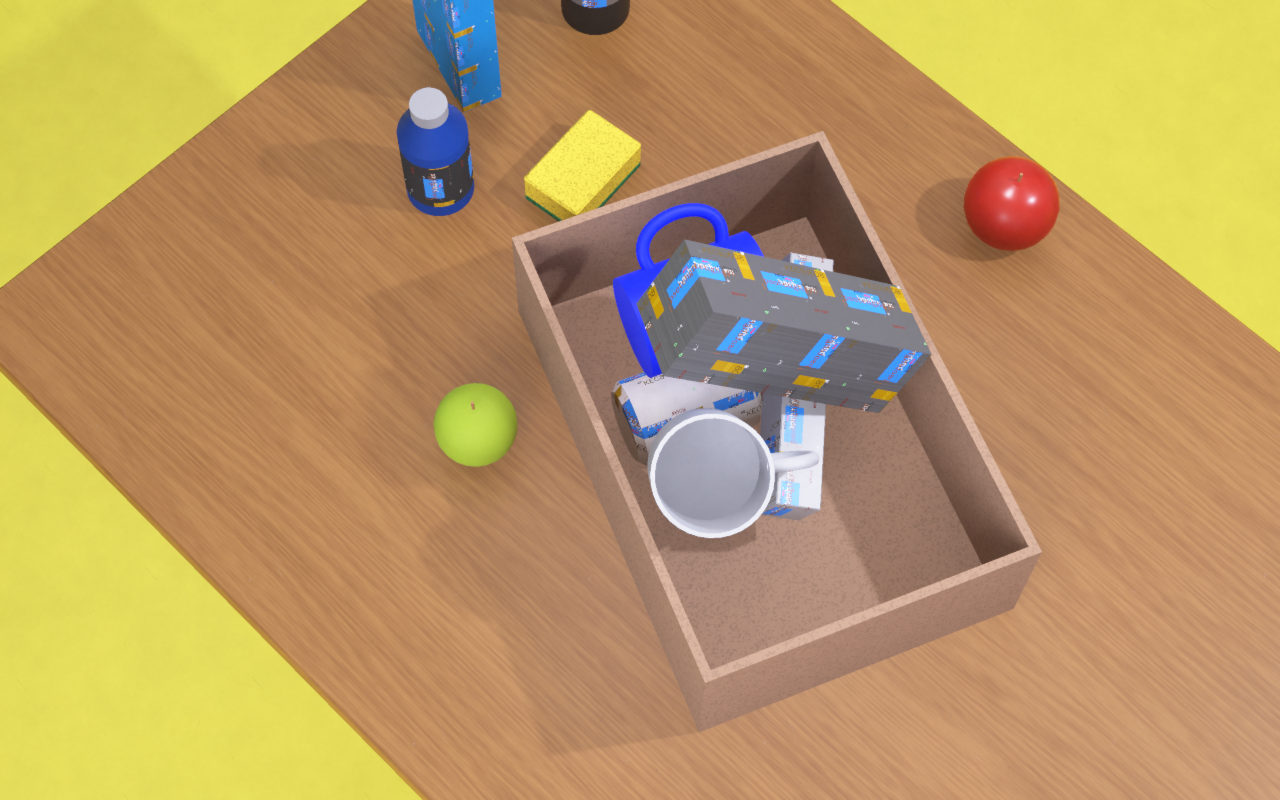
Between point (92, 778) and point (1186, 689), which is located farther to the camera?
point (92, 778)

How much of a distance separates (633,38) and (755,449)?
446mm

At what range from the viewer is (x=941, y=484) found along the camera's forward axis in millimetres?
1638

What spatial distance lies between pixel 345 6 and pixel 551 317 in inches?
48.97

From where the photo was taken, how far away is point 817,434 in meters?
1.556

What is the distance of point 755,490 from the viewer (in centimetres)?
154.8

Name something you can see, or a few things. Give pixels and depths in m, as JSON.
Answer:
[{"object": "box", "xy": [780, 328], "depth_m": 1.451}, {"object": "mug", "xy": [715, 472], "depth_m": 1.560}]

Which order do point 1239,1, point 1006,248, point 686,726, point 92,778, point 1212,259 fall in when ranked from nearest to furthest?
point 686,726 → point 1006,248 → point 92,778 → point 1212,259 → point 1239,1

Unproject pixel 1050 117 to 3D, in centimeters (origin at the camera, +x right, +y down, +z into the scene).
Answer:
(51.4, -35.4, 262.3)

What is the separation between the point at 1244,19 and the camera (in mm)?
2690

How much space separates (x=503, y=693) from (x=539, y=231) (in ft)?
1.149

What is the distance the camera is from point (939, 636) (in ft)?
5.192

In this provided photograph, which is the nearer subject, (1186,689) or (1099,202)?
(1186,689)

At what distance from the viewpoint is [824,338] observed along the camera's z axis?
4.838 ft

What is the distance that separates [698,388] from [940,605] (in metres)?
0.249

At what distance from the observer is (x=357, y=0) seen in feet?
8.825

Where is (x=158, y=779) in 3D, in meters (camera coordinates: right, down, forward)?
(-0.518, 0.408, 2.250)

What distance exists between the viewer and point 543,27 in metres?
1.823
